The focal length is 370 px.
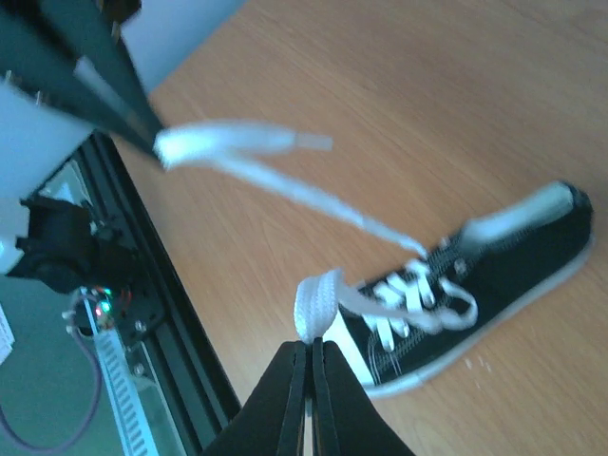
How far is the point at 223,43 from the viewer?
57.7cm

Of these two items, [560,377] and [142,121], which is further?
[560,377]

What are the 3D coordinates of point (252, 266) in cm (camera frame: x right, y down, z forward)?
(-5.8, 4.4, 41.7)

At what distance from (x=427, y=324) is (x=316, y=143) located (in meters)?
0.245

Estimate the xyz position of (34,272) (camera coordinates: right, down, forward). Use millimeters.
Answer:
(-271, 45, 369)

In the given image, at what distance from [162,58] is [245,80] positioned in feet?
0.687

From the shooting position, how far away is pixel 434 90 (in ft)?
1.305

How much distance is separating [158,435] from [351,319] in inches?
10.20

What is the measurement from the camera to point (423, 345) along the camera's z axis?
0.287m

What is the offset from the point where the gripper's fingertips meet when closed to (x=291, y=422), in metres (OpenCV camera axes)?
(-0.003, -0.003, -0.036)

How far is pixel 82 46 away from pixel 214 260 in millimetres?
328

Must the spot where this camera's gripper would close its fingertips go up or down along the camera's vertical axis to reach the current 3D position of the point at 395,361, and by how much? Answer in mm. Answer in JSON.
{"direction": "down", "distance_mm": 71}

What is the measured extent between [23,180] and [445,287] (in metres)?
0.722

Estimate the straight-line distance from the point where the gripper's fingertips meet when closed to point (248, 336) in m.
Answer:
0.311

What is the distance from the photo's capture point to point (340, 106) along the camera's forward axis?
1.449ft

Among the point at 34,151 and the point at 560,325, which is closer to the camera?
the point at 560,325

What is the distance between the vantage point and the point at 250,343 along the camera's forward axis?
38.6cm

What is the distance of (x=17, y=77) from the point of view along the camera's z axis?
12.8 centimetres

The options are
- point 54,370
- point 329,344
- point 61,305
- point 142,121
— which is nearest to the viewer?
point 329,344

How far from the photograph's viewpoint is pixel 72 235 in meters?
0.386

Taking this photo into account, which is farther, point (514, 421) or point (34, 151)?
point (34, 151)

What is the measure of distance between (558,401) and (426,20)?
0.408 meters

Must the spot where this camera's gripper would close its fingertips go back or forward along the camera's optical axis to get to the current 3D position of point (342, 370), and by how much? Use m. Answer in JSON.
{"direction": "back", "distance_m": 0.024}

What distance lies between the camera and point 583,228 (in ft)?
0.886

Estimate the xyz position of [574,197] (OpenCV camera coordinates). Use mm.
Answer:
(184, -21, 251)

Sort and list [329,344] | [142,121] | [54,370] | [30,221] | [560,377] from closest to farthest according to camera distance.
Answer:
[329,344], [142,121], [560,377], [30,221], [54,370]

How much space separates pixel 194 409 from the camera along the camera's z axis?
387 millimetres
